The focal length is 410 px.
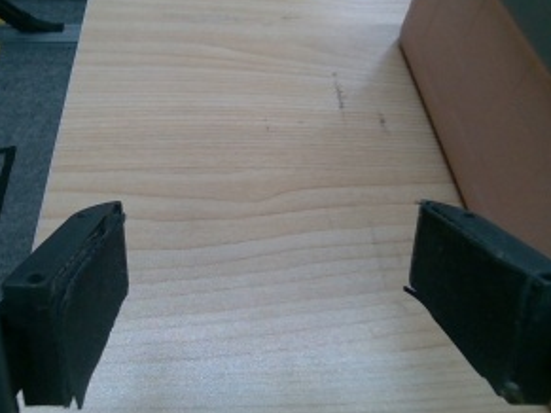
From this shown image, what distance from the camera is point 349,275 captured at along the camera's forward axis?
177 mm

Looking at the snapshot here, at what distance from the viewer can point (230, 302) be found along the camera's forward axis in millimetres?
162

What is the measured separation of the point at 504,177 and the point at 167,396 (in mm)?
152

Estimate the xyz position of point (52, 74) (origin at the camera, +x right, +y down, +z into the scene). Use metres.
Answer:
(-0.609, -0.359, 1.051)

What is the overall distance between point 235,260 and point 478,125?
0.119 metres

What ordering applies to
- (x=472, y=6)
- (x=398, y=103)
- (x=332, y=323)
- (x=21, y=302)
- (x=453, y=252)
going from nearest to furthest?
(x=21, y=302), (x=453, y=252), (x=332, y=323), (x=472, y=6), (x=398, y=103)

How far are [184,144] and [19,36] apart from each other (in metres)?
1.237

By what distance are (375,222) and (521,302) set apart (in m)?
0.121

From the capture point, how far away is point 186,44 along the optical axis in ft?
0.797

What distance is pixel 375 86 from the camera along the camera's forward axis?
0.245m

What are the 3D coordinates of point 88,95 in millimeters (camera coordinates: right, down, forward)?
(-101, -60, 210)

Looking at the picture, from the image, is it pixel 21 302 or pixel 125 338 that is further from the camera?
pixel 125 338

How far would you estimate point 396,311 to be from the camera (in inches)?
6.76

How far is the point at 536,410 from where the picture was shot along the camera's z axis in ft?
0.527

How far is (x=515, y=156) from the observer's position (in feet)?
0.537

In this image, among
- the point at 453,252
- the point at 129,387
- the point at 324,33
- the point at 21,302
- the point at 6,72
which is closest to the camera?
the point at 21,302

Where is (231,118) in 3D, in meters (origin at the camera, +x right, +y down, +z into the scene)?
(-0.023, -0.046, 0.215)

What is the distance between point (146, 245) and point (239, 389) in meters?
0.068

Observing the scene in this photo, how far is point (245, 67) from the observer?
239 millimetres

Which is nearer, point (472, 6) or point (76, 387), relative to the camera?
point (76, 387)

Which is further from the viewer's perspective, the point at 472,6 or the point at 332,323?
the point at 472,6

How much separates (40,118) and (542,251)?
108.6cm

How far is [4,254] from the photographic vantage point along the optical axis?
2.554 ft
